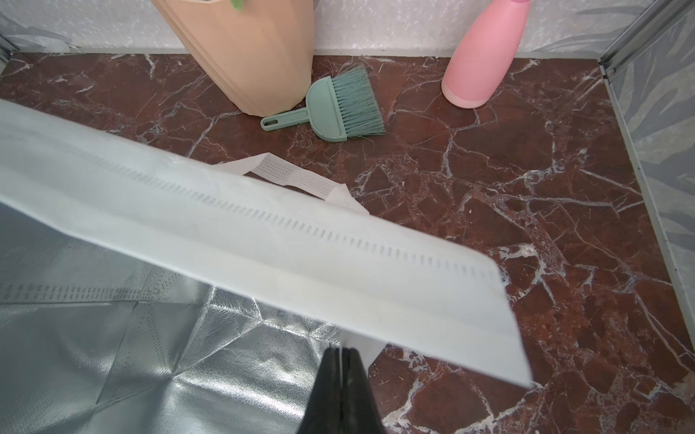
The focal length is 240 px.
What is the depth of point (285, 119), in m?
0.408
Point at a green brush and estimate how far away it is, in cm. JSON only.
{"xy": [338, 104], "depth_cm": 40.9}
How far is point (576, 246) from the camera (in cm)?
33.6
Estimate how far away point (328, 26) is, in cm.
44.6
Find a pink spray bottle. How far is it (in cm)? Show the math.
Location: (481, 56)
Edges: (463, 37), (511, 62)
Span in pixels = √((511 − 463)² + (62 − 37)²) = 54 px
True span ≈ 7.4 cm
Distance from the camera = focal length × true span ÷ span in pixels = 240 × 7.4 ÷ 54 = 32.9 cm
